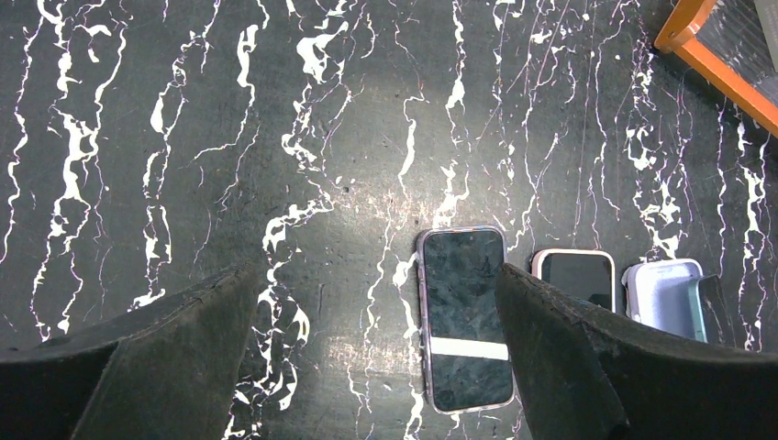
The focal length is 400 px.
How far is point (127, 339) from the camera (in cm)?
7.6
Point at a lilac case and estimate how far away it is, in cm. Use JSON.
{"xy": [657, 280], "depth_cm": 36.4}
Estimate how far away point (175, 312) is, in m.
0.094
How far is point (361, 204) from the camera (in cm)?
32.4
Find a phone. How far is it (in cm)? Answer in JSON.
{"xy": [468, 371], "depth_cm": 32.2}
